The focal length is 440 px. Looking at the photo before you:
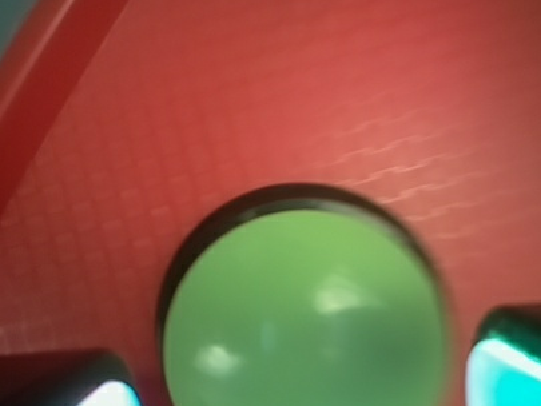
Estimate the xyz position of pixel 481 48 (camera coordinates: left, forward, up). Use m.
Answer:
(-0.070, 0.141, 0.052)

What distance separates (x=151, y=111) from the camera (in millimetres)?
143

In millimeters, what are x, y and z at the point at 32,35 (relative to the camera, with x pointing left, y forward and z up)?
(70, 132, 50)

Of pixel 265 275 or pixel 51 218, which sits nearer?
pixel 265 275

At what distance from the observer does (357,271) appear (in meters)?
0.106

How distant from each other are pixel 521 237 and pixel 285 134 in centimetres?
8.3

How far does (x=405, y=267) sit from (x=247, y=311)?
4.0cm

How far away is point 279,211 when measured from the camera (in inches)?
4.34

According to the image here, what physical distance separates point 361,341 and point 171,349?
4.6 cm

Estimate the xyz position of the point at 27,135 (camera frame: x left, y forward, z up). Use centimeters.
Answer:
(7.5, 14.0, 2.1)

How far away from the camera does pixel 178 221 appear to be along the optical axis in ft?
0.460

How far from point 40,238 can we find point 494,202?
145 millimetres

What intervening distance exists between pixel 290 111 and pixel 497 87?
0.069 meters

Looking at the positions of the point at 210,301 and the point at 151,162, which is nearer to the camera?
the point at 210,301

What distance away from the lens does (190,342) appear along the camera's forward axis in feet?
0.350

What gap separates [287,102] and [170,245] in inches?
2.29

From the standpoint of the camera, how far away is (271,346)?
105mm

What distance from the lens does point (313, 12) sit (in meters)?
0.144

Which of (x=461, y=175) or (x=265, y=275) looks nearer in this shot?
(x=265, y=275)

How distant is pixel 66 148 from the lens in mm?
143

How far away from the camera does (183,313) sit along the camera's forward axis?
10.7 cm
